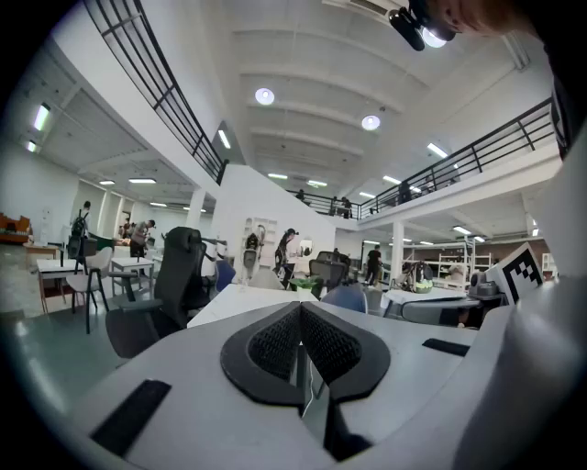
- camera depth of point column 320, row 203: 608 centimeters
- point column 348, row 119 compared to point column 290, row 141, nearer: point column 348, row 119
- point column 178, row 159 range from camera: 197 centimeters
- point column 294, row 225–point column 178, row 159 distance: 326 centimeters
